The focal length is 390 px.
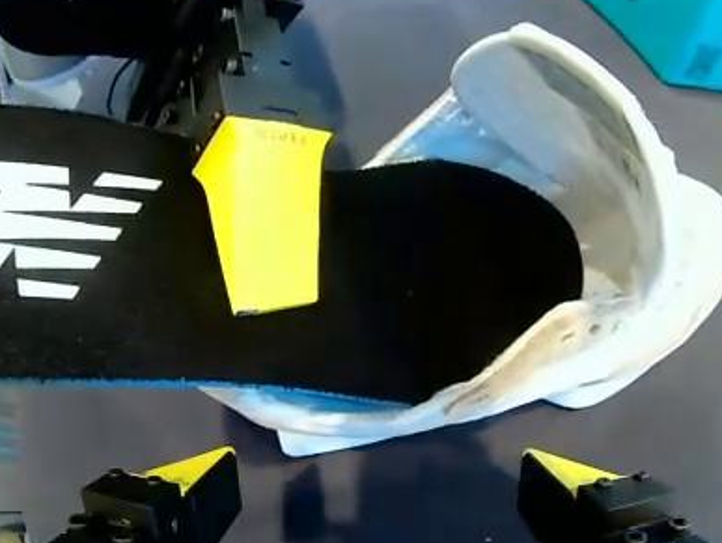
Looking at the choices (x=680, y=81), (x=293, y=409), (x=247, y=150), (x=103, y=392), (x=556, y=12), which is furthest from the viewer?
(x=556, y=12)

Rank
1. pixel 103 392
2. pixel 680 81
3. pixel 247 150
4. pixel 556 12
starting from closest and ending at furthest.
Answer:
pixel 247 150 < pixel 103 392 < pixel 680 81 < pixel 556 12

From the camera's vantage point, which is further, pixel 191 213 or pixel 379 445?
pixel 379 445

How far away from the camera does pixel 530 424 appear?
0.18 m

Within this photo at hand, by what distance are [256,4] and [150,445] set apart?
9.29 inches

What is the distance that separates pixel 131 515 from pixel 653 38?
1.536ft

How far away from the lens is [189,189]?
0.252 ft

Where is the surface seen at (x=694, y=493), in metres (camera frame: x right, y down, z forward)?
(0.196, 0.124, 0.138)

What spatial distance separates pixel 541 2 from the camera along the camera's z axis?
1.079ft

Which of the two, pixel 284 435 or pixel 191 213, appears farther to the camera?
pixel 284 435

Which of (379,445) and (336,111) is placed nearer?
(379,445)

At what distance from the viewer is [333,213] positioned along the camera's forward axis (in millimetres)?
96

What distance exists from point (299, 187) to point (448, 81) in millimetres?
257

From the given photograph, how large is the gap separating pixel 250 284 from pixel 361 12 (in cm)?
38.6

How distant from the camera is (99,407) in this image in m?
0.22

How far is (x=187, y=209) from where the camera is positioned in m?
0.08

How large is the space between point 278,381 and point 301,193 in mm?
40

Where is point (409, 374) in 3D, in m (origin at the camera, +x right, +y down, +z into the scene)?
(0.013, 0.027, 0.102)

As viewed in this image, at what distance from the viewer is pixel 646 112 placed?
25.0 centimetres

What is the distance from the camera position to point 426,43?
0.31 m

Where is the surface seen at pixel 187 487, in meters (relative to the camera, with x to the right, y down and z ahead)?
(-0.041, 0.048, 0.073)

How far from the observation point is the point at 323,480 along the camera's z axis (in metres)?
0.18
